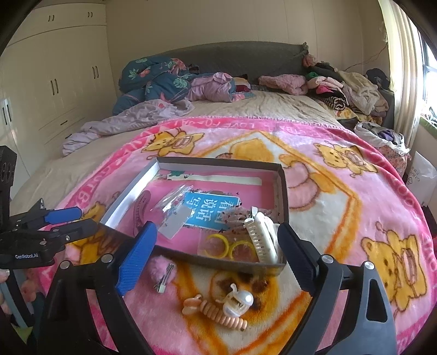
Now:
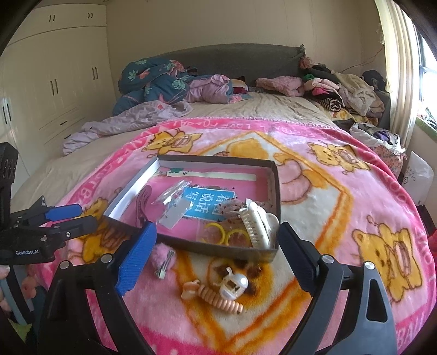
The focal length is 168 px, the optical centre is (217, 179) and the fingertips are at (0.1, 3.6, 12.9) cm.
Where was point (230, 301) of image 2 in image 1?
[233, 318]
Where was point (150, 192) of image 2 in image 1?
[149, 197]
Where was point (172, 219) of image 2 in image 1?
[172, 228]
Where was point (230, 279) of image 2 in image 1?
[234, 296]
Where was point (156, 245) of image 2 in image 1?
[155, 257]
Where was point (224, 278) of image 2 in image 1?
[228, 295]
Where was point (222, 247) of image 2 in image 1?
[226, 261]
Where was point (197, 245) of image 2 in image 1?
[198, 258]
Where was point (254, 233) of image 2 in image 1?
[260, 246]
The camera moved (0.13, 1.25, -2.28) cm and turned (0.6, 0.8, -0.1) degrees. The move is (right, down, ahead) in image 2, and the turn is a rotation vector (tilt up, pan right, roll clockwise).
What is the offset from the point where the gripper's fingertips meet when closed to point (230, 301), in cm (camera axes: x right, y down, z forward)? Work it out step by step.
Match in image 1: (233, 318)
Lens distortion: too large to triangulate
Depth ≈ 16.7 cm
Right of the camera ≈ 1.6 cm
Down from the camera ≈ 15.1 cm
Offset = (right, down, depth) - fingertips = (1.6, 15.1, 16.7) - (0.1, 3.6, 12.9) = (1.5, 11.5, 3.8) cm
Would the fingertips close on that exact spot? no
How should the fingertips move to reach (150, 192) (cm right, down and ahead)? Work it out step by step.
Match in image 1: (149, 197)
Lens distortion: small
Without the rotation = (149, 197) rotated by (-0.6, -0.8, 0.1) degrees = (146, 199)
Shift in y = 199 - 192 = 7 px, too small to triangulate
Depth ≈ 34.7 cm
Right of the camera ≈ -14.5 cm
Down from the camera ≈ 2.8 cm
Offset = (right, down, depth) - fingertips = (-14.5, 2.8, 34.7) - (0.1, 3.6, 12.9) = (-14.6, -0.8, 21.8) cm
Would the fingertips close on that exact spot? no
